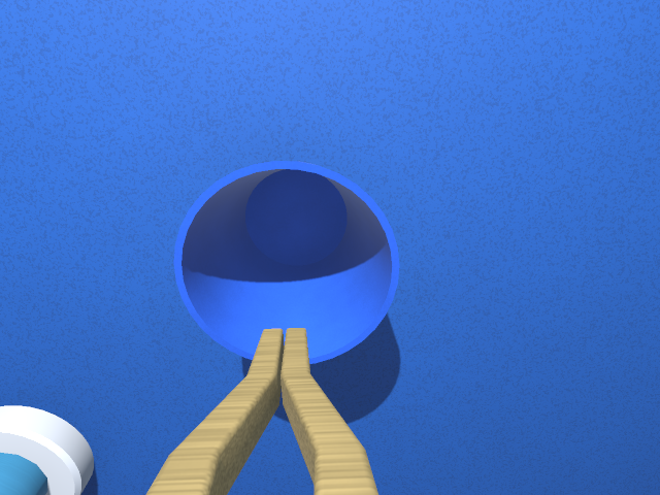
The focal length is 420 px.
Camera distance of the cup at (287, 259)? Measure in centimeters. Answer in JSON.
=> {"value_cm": 25}
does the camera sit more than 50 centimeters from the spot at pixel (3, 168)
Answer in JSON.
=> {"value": false}
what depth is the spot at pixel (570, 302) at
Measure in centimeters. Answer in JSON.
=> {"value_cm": 27}
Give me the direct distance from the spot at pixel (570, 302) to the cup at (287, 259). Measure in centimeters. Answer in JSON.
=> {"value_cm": 18}
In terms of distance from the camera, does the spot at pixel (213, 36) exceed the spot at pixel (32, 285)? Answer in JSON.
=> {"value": false}
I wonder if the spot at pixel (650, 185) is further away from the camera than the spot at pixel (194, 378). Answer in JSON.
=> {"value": false}
